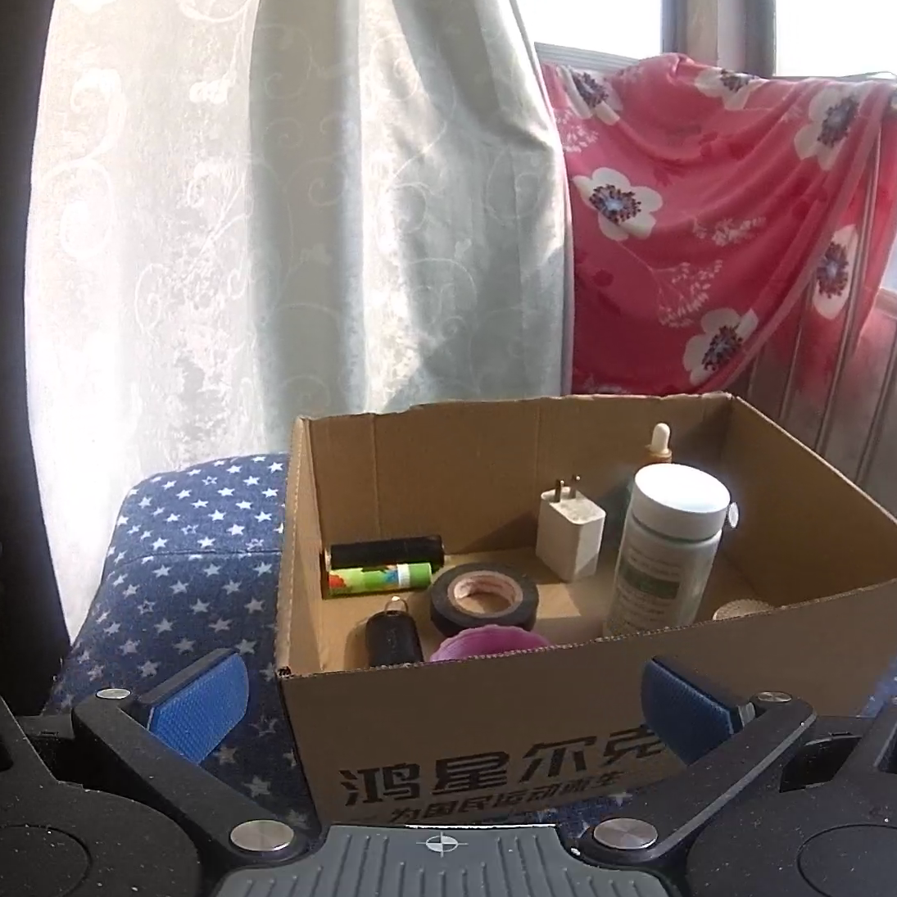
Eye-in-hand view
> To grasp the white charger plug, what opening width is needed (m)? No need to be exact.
0.04 metres.
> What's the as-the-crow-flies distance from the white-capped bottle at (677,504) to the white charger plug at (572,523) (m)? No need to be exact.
0.10 metres.
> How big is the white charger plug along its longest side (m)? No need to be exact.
0.07 metres.
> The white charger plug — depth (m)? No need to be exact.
0.38 metres.
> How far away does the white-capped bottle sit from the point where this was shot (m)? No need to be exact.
0.28 metres.
